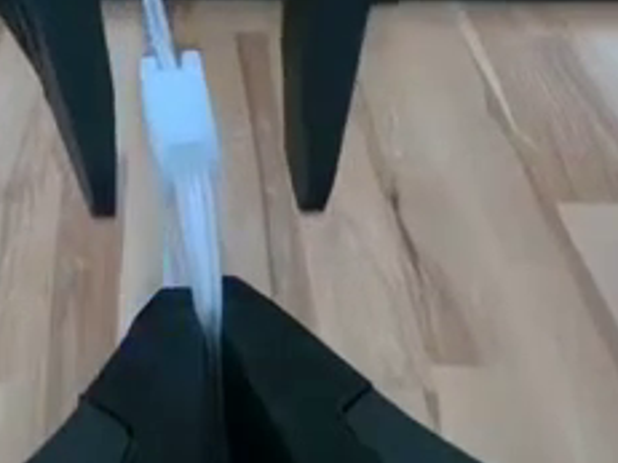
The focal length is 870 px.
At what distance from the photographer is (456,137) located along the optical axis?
52.0cm

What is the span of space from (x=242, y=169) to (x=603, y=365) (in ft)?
0.636

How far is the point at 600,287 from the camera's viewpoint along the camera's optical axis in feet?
1.443

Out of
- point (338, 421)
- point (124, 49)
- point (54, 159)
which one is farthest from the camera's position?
point (124, 49)

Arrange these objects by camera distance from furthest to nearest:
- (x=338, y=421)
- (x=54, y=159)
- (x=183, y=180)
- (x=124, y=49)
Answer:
1. (x=124, y=49)
2. (x=54, y=159)
3. (x=183, y=180)
4. (x=338, y=421)

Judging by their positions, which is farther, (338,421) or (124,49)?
(124,49)

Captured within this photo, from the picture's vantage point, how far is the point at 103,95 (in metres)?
0.131

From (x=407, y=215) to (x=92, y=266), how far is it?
162 millimetres

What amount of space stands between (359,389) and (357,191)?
397 millimetres

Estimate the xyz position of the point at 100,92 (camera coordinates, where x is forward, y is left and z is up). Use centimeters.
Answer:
(13.1, 3.2, 2.1)

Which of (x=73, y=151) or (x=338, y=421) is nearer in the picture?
(x=338, y=421)

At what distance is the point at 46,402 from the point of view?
1.129ft

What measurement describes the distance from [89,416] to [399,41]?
0.558m

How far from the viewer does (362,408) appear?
0.243 ft

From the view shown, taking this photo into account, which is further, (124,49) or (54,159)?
(124,49)

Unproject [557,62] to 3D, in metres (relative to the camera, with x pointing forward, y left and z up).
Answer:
(0.599, -0.154, 0.109)

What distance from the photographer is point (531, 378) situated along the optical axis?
391 mm

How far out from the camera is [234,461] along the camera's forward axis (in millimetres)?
86

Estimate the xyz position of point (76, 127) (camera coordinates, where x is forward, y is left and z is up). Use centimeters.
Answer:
(12.8, 3.5, 1.6)

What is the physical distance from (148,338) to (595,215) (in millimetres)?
425

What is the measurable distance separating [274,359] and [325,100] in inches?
2.50

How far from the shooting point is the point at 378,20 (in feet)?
2.035

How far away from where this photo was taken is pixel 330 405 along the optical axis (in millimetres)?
74
